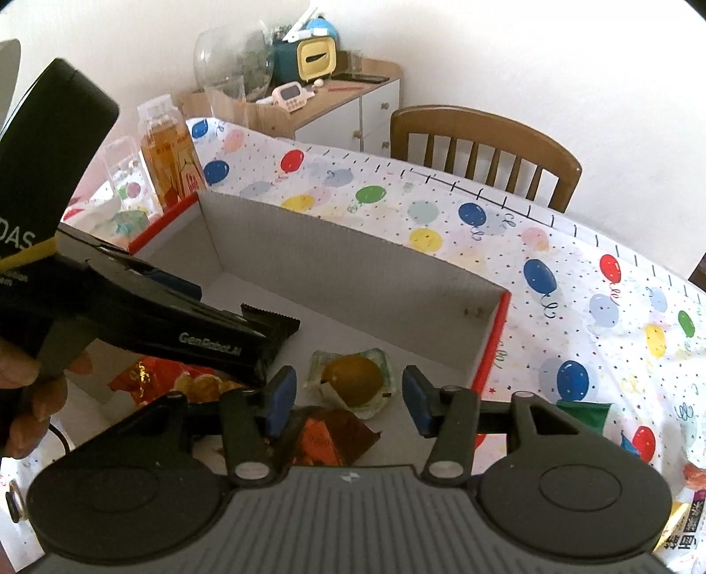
Taking depth into account, what's the distance between the juice carton at (169, 163) and the cloth at (574, 273)? Answer: 493 mm
nearer the camera? the spot at pixel (396, 421) or the cloth at (574, 273) Answer: the spot at pixel (396, 421)
Which is closer to where the photo was taken from, the black snack packet at (273, 327) or the red-orange packet at (145, 379)? Answer: the red-orange packet
Measure the red-orange packet at (145, 379) to the black snack packet at (273, 327), straight line. Answer: 113 mm
